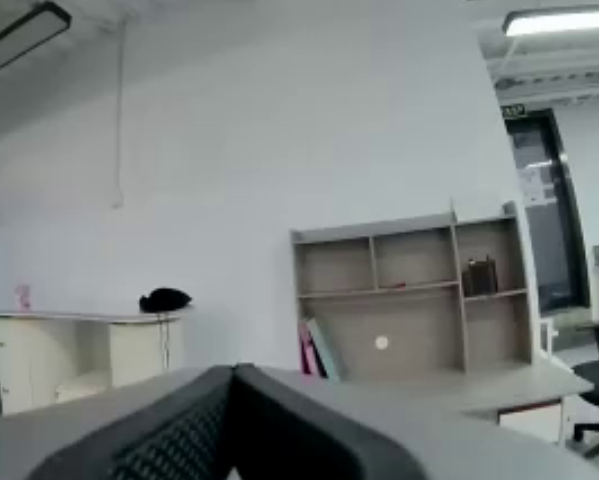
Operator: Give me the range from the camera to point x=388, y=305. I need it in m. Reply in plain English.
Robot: The distance from the camera to point x=388, y=305 is 1.42 meters.
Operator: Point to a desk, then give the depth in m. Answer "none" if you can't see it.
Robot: x=406, y=307, 1.40 meters
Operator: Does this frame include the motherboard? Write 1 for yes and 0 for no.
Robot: 0
